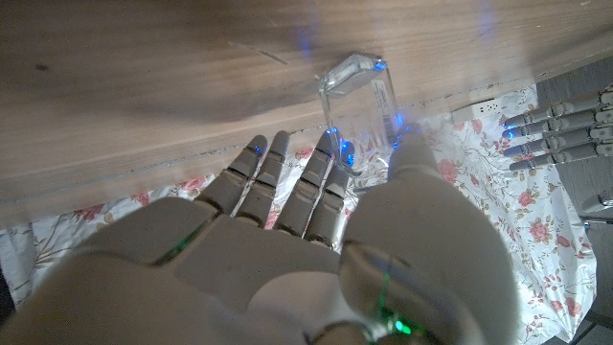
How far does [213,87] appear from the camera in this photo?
0.396 ft

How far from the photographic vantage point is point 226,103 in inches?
5.75

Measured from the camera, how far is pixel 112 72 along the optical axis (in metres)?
0.087

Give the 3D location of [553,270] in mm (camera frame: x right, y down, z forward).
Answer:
(865, 299, 765)

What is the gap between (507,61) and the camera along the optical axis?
0.263 m

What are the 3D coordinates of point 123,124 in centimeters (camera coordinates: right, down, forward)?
(-11.5, -3.2, 13.2)

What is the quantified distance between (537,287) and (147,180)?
1.168 m

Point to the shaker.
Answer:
(362, 103)

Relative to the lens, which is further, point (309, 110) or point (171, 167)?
point (171, 167)

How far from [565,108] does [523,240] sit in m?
0.674

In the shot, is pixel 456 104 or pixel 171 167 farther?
pixel 456 104

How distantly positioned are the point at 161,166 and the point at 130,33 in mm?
241

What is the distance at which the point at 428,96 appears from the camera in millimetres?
338

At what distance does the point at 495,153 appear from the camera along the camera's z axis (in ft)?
2.524

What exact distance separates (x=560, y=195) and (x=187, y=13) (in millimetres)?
1168

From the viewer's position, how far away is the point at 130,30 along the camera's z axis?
70 millimetres

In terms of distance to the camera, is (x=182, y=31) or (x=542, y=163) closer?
(x=182, y=31)

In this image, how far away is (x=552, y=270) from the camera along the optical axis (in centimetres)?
76.5
